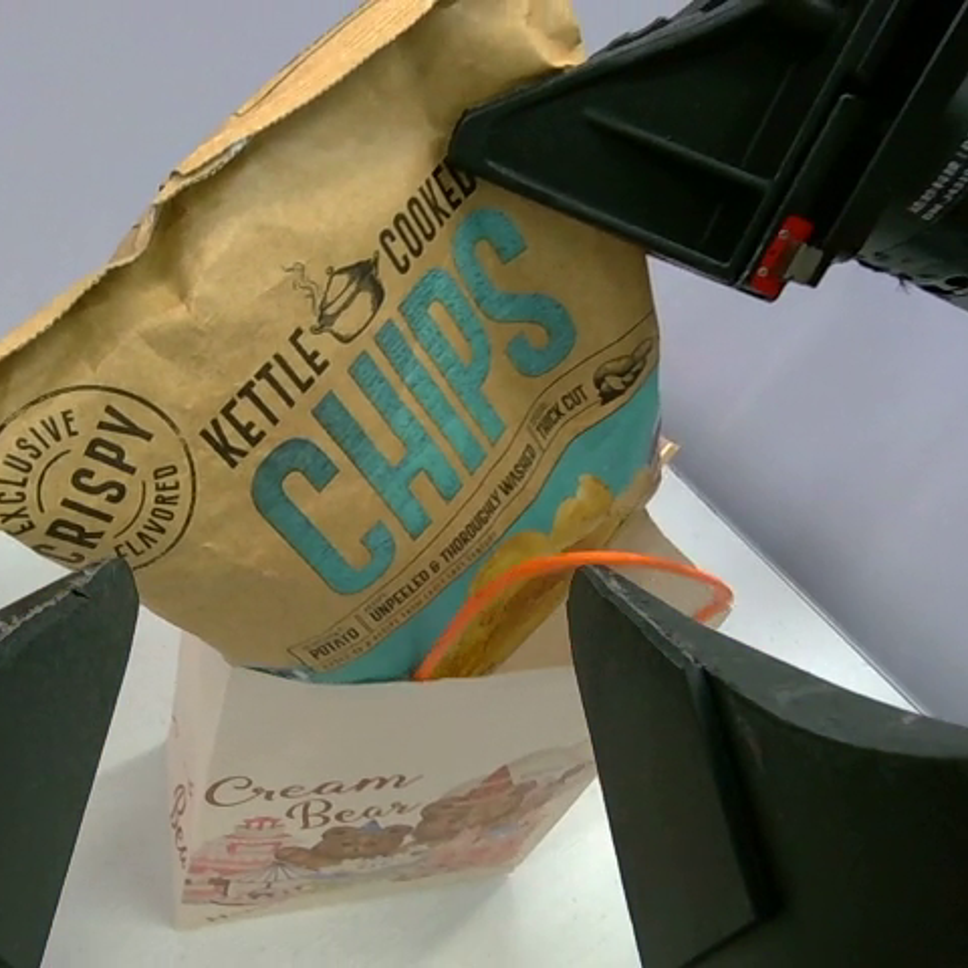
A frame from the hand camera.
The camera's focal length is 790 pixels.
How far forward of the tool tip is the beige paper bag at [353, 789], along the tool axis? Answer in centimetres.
2.9
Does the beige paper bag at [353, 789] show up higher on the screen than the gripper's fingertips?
no
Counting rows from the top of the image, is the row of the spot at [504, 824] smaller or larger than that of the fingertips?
larger
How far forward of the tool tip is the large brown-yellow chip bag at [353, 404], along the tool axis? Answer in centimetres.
6.3
